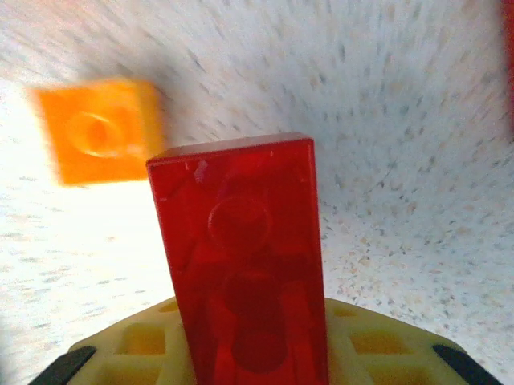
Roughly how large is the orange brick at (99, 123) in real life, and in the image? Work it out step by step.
Actual span ≈ 3.0 cm
Edge pixels: (94, 83), (108, 181)
Apparent span = √((108 − 94)² + (181 − 83)²) = 99 px
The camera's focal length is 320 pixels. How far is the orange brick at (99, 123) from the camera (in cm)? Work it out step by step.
Distance = focal length × actual span ÷ apparent span = 320 × 3.0 ÷ 99 = 9.7 cm
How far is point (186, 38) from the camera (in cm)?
10.8
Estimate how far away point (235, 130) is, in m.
0.117
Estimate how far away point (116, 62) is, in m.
0.111
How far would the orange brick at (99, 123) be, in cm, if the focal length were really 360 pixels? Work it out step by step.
Distance = focal length × actual span ÷ apparent span = 360 × 3.0 ÷ 99 = 10.9 cm
